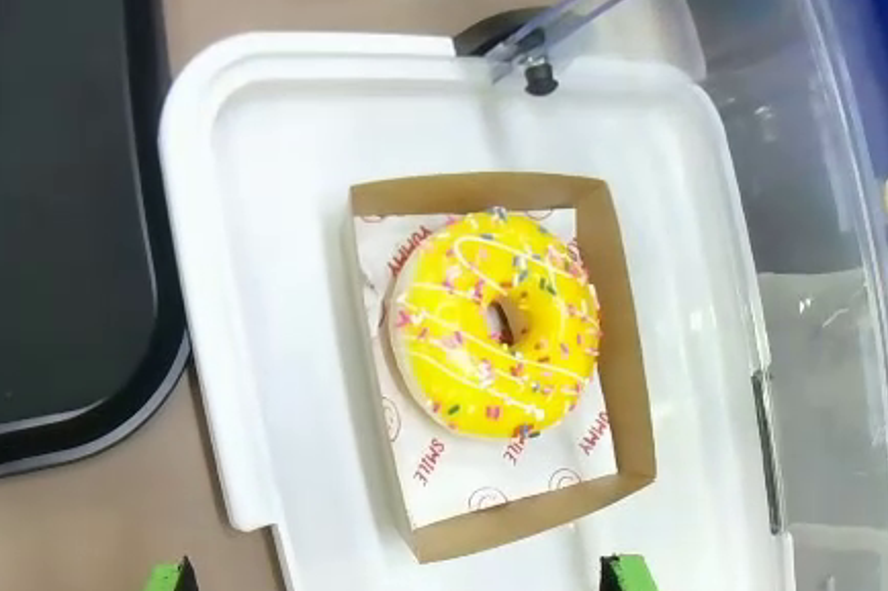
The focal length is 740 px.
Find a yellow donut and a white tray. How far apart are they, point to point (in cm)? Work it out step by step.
Yellow donut: at (494, 275), depth ≈ 28.8 cm
White tray: at (279, 121), depth ≈ 27.9 cm
Difference in the image plane ≈ 10.5 cm
Depth difference = 28.8 - 27.9 = 0.9 cm
Total distance = sqrt(difference in the image plane^2 + depth difference^2) = sqrt(10.5^2 + 0.9^2) = 10.5 cm
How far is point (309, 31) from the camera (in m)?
0.298
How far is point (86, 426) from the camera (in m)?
0.236
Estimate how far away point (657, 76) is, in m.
0.378
